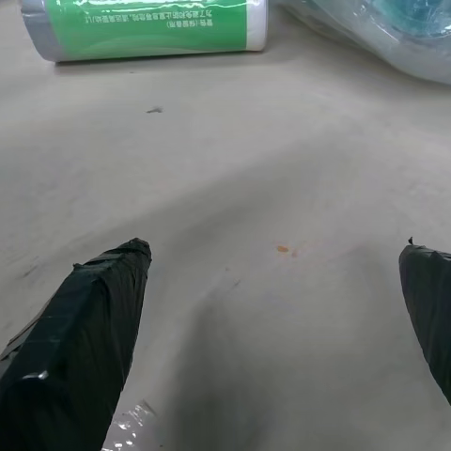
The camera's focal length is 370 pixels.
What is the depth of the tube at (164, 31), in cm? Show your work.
True size ≈ 14.5 cm
Edges: (27, 31), (266, 31)
Size in pixels = 266 - 27 = 239 px
Depth = focal length × true size / size in pixels = 370 × 14.5 / 239 = 22.4 cm
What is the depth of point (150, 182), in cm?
16.3
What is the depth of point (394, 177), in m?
0.16
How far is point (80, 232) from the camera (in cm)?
14.4
